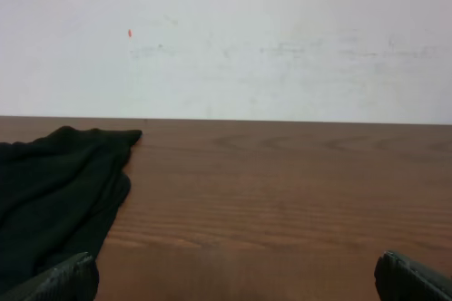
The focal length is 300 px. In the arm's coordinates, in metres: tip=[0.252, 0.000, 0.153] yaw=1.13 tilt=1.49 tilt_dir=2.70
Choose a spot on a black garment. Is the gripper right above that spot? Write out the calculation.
Black garment: at (37, 191)
Where the gripper would land: below the image
Offset right in the image ~ -0.237 m
Offset up in the image ~ 0.219 m
Image right, in the arm's axes = (cos(yaw), sin(yaw)) = (cos(1.13), sin(1.13)) = (0.427, 0.904)
Image up, in the arm's axes = (-sin(yaw), cos(yaw)) = (-0.904, 0.427)
Move = offset right * image right + offset up * image up = -0.237 * (0.427, 0.904) + 0.219 * (-0.904, 0.427) = (-0.299, -0.121) m
Goal = tip + move = (0.252, 0.000) + (-0.299, -0.121) = (-0.047, -0.121) m
Length of the move = sqrt((-0.299)**2 + (-0.121)**2) = 0.323 m
Lined up (within 0.02 m)? 0.323 >= 0.02, so no
